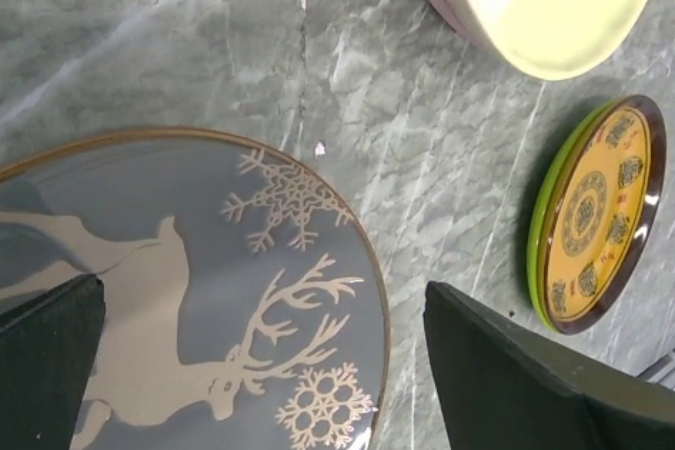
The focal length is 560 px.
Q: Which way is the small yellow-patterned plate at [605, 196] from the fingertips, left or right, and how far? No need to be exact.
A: 21 centimetres right
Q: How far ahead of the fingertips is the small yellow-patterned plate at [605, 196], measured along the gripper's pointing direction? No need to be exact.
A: 17 centimetres
